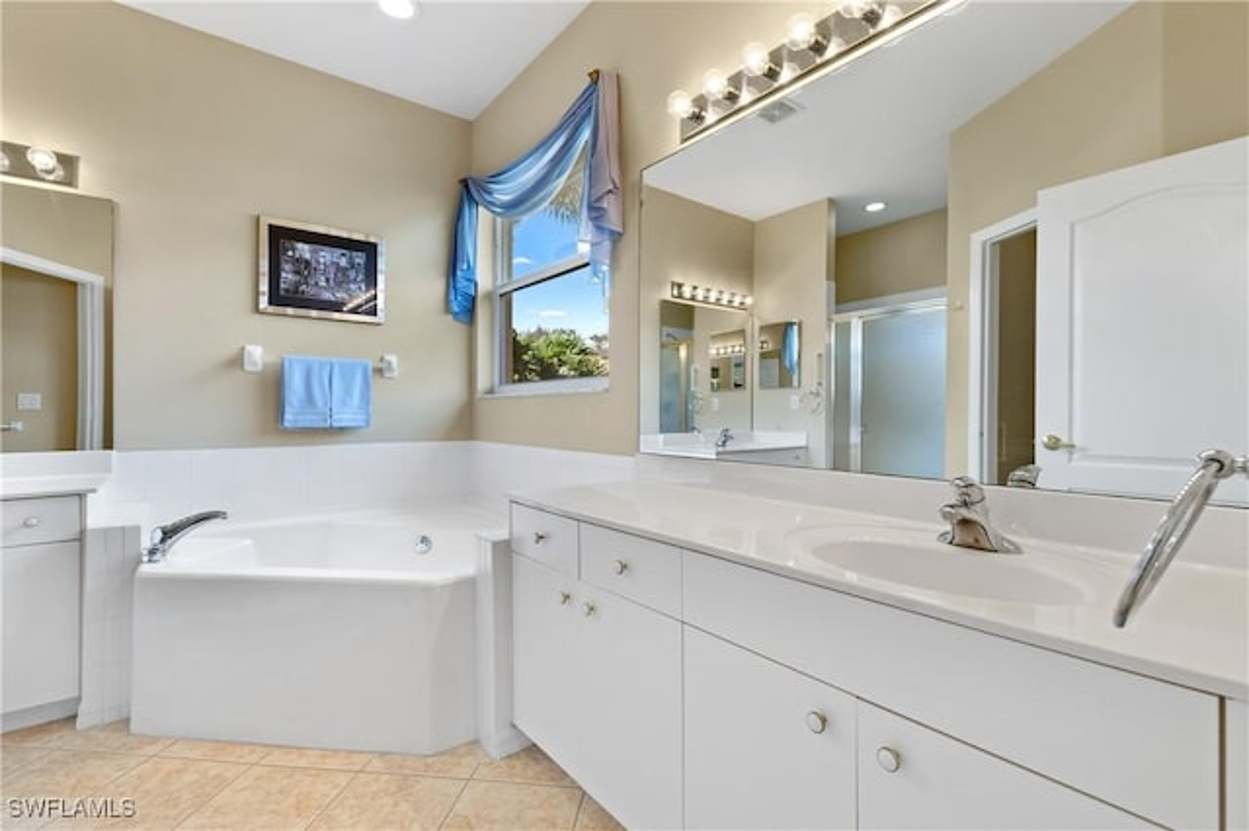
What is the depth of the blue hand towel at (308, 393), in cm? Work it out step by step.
Endpoints: (305, 355), (305, 429)
True span ≈ 34.2 cm
Span in pixels = 429 − 355 = 74 px
Focal length ≈ 550 px
Distance from the camera = focal length × true span / span in pixels = 550 × 34.2 / 74 = 254.2 cm
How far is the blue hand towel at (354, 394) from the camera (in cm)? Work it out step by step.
Endpoints: (352, 359), (350, 429)
True span ≈ 33.9 cm
Span in pixels = √((352 − 350)² + (429 − 359)²) = 70 px
Distance from the camera = focal length × true span / span in pixels = 550 × 33.9 / 70 = 266.4 cm
